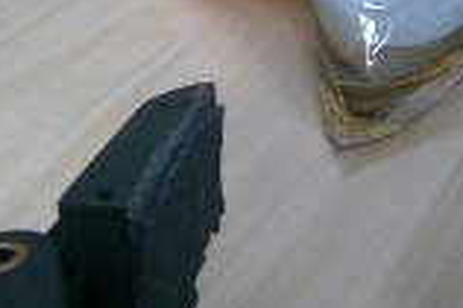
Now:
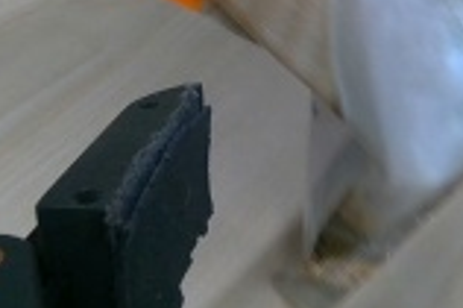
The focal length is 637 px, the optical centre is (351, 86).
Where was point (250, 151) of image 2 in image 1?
[296, 99]
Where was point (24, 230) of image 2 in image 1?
hidden
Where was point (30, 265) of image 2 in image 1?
on the gripper
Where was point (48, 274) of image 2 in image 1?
on the gripper
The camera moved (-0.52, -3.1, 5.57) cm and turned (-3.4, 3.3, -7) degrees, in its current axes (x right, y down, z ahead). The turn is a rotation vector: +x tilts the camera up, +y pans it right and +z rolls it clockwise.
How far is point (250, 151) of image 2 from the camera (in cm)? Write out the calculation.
Match in image 1: (296, 99)
Lens distortion: small
With the camera's turn undone = (296, 99) rotated by (3.4, -3.3, 7) degrees = (260, 52)
Disparity in y = 52 - 151 = -99 px
Pixels from centre = 52 - 86 = -34 px
Depth = (focal length × move down - pixels from centre × move ahead) / disparity = (637 × (-3.1) - (-34) × 5.57) / (-99) = (-1974.7 - (-189.38)) / (-99) = -1785.32 / (-99) = 18.0 cm
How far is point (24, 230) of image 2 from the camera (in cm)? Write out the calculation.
Match in image 1: hidden, so can't triangulate
Estimated depth ≈ 15.6 cm
